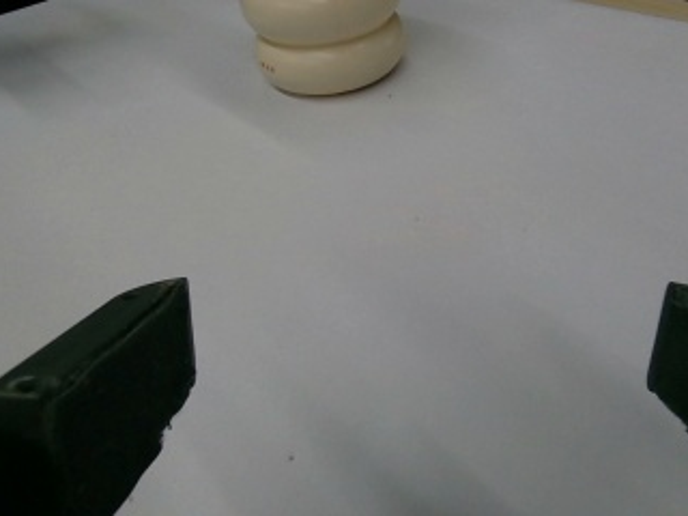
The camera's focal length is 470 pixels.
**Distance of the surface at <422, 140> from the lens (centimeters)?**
Its depth is about 26 cm.

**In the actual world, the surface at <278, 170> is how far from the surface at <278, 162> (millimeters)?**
I'd say 8 mm.

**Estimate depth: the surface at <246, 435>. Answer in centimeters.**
Estimated at 16 cm.

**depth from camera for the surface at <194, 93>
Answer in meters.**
0.34 m, roughly.

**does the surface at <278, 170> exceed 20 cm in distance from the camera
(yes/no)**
Yes

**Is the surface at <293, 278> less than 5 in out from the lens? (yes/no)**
No

